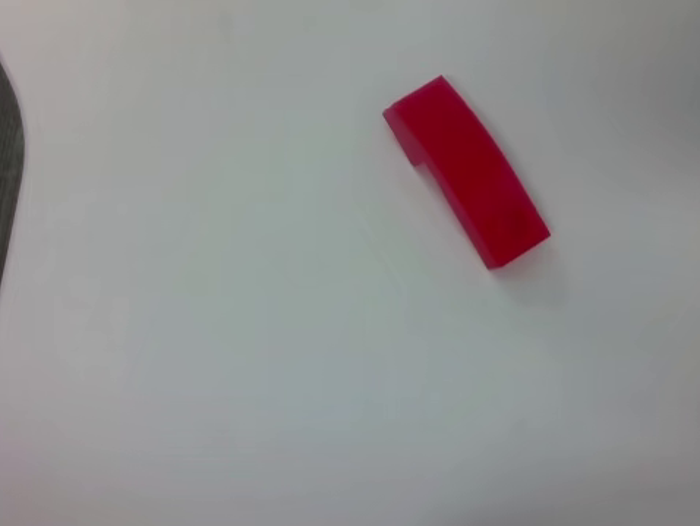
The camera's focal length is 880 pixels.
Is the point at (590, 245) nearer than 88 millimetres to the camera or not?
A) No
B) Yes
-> A
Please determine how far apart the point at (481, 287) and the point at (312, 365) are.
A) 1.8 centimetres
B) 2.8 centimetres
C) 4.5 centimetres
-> C
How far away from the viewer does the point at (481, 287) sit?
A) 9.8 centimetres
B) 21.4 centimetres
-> B
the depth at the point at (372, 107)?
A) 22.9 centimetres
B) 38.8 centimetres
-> A
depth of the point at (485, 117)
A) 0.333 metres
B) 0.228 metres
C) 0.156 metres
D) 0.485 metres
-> B
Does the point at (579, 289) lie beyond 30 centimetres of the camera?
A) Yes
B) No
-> B
